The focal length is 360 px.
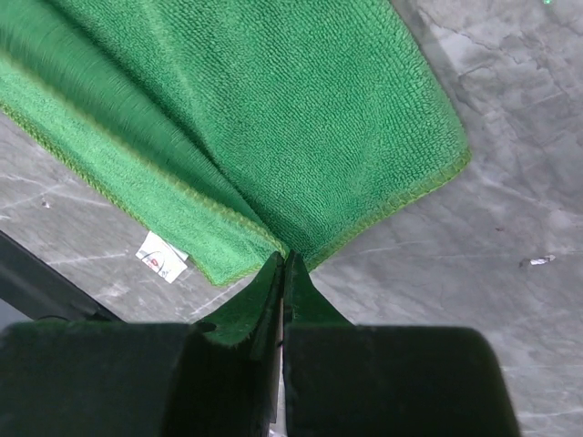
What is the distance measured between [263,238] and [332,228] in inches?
1.18

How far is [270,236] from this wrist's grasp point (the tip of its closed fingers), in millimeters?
13

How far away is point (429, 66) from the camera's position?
106 mm

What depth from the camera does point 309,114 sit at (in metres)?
0.124

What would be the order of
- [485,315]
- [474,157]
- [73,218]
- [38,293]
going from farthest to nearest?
[38,293] > [73,218] > [485,315] > [474,157]

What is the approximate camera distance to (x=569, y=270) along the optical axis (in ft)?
0.438

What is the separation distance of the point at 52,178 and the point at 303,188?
0.151 meters

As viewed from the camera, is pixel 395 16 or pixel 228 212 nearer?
pixel 395 16

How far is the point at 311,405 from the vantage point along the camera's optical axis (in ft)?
0.096

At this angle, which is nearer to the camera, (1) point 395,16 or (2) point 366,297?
(1) point 395,16

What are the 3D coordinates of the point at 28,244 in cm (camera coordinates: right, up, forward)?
(-19.7, -2.0, 25.8)

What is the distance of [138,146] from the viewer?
0.493ft

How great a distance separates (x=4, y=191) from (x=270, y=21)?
216 millimetres

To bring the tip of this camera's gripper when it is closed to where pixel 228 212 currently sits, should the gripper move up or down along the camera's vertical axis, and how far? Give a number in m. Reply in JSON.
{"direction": "up", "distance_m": 0.020}

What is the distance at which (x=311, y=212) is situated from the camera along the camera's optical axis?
0.487ft

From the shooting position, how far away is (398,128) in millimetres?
115

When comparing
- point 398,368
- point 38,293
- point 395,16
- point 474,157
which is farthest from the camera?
point 38,293

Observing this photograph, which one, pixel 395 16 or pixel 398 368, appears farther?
pixel 395 16

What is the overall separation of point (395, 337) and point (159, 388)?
0.021 metres

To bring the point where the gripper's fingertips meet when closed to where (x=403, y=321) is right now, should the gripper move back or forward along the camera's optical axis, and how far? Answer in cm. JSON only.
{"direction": "forward", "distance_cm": 3.1}

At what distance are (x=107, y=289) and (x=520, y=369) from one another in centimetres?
26.7

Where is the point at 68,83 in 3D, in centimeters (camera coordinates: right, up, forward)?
(-9.3, 5.4, 14.3)

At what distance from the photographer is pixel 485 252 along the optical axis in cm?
14.0

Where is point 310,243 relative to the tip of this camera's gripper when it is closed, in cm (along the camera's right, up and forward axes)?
(1.0, 0.7, 0.6)

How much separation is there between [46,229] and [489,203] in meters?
0.262

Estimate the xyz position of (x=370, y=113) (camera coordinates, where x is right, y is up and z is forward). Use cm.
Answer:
(2.3, 3.4, 11.6)

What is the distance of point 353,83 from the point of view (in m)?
0.113
